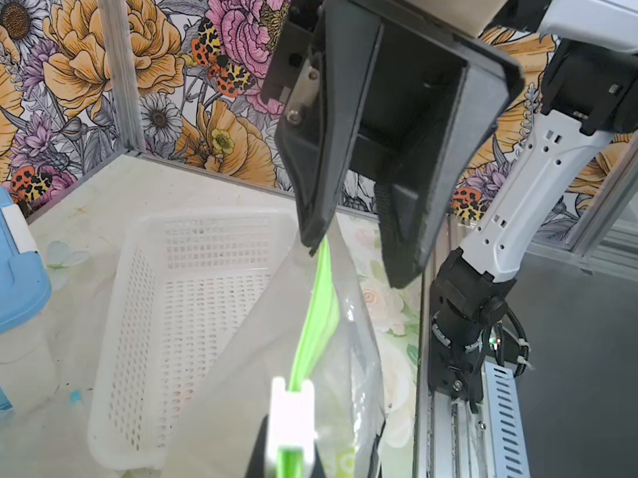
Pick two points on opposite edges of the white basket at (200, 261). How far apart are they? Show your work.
Physical span ≈ 35.3 cm
Opposite edges: (89, 444), (227, 208)
Span in the image = sqrt((227 - 89)^2 + (444 - 208)^2) = 273 px
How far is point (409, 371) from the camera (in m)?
0.560
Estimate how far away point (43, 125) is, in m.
0.761
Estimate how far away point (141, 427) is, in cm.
46.9
